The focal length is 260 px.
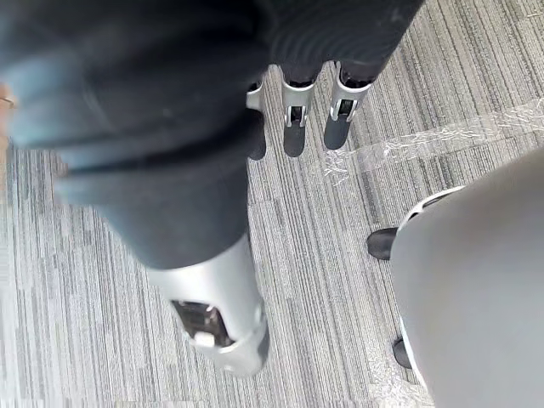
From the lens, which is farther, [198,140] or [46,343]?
[46,343]

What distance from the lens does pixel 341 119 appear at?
15.9 centimetres

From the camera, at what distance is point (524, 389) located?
104 mm

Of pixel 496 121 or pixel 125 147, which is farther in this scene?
pixel 496 121

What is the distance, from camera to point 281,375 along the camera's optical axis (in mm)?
603

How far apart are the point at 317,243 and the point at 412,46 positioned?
0.478 m

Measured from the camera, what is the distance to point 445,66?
53.9 cm

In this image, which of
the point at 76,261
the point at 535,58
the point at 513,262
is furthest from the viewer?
the point at 76,261

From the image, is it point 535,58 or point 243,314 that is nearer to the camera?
point 243,314

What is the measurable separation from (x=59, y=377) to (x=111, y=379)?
0.756 ft

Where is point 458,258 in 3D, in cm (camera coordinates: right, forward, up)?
(10.2, 13.6, -2.4)

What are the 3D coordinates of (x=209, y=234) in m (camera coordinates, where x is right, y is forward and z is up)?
(-0.011, 0.050, -0.004)

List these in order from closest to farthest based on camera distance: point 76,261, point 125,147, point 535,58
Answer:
point 125,147 → point 535,58 → point 76,261

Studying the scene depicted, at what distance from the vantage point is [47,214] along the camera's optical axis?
0.911 m

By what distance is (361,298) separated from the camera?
0.560 metres

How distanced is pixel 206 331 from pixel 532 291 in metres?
0.128

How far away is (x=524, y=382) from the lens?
104 millimetres

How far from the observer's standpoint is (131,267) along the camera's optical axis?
30.36 inches

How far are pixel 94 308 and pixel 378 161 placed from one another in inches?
35.82

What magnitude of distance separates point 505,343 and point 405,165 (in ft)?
1.661

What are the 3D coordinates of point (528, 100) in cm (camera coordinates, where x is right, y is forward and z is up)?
(50.9, 48.9, 21.7)

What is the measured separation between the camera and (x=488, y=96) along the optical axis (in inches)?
20.13

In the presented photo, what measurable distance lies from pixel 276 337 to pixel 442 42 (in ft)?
2.434
